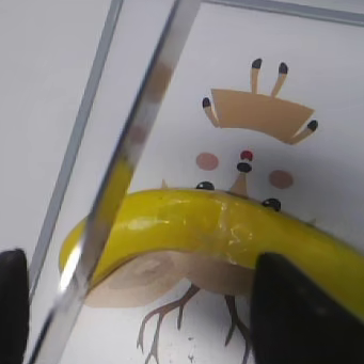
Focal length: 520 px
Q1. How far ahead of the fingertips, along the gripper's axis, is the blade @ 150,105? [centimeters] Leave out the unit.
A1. 19.8

